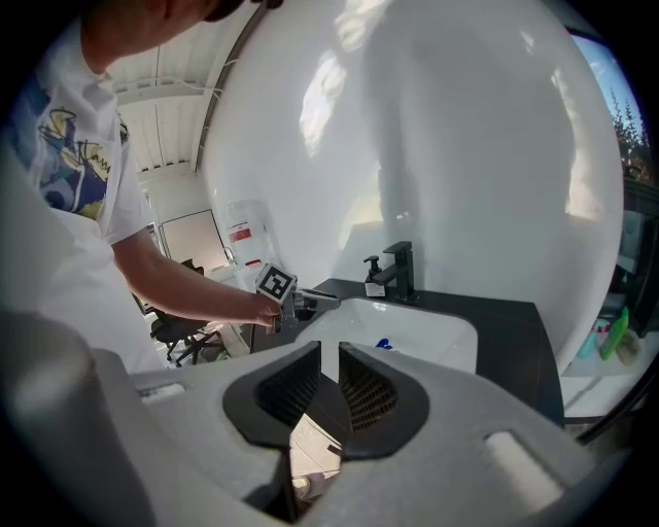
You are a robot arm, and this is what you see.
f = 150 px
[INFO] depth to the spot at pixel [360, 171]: 47.2 cm
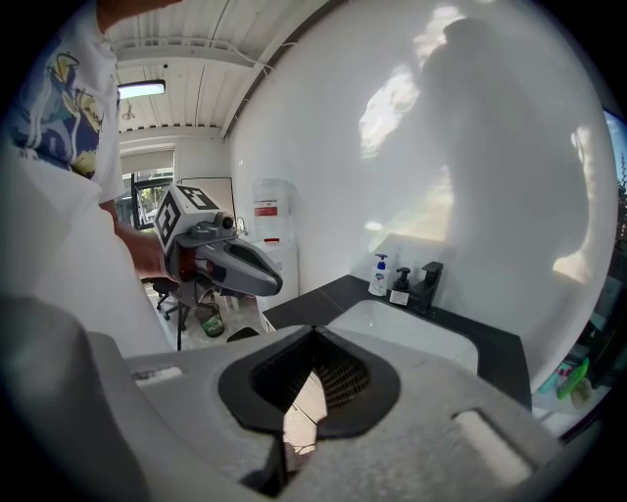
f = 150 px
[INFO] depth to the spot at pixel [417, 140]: 38.1 cm
